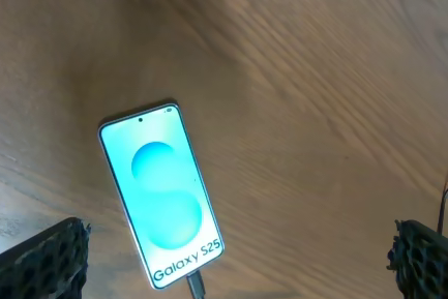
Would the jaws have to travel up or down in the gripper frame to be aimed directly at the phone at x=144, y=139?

down

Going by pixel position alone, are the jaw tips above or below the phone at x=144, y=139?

below

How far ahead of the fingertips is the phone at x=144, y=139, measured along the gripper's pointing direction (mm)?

172 mm

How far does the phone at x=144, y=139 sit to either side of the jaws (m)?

left by 0.079 m

